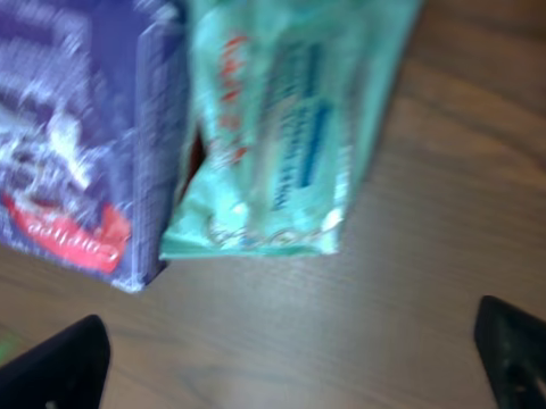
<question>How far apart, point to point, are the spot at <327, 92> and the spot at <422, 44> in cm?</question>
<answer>Measured point to point, the spot at <327, 92> and the spot at <422, 44> are 4.8 cm apart.</answer>
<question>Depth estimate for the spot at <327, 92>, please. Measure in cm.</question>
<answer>From where the picture was taken, the spot at <327, 92> is about 12.3 cm away.</answer>
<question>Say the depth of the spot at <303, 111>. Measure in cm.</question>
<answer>Along the camera's viewing axis, the spot at <303, 111> is 12.6 cm out.</answer>
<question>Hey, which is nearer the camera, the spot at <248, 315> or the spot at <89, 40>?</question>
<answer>The spot at <248, 315> and the spot at <89, 40> differ in depth, and the closer of them is the spot at <89, 40>.</answer>
